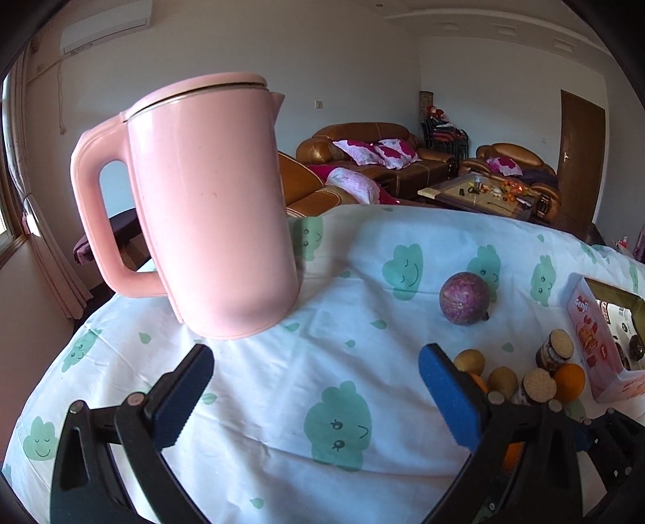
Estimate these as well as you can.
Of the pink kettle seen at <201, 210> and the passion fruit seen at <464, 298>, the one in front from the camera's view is the pink kettle.
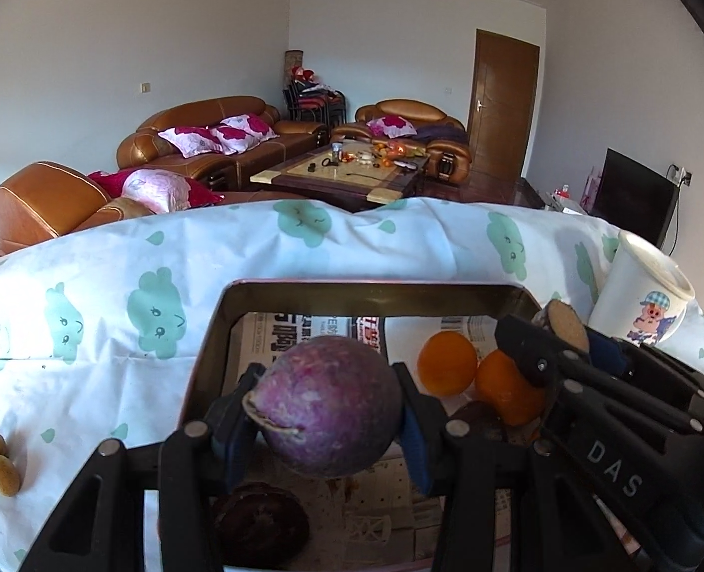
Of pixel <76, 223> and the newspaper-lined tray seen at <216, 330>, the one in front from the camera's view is the newspaper-lined tray seen at <216, 330>.
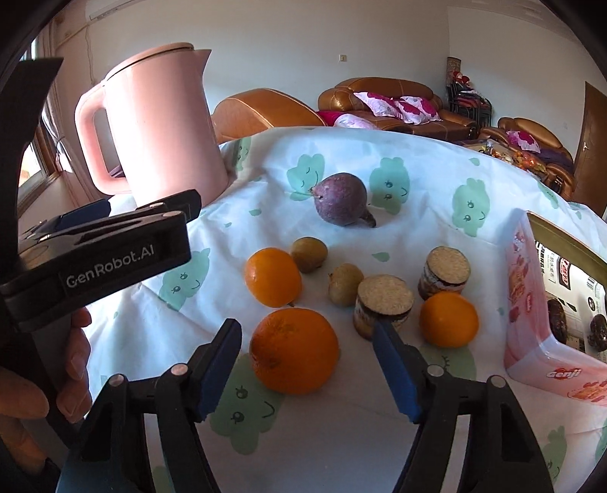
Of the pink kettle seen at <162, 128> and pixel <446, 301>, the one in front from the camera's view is pixel <446, 301>.
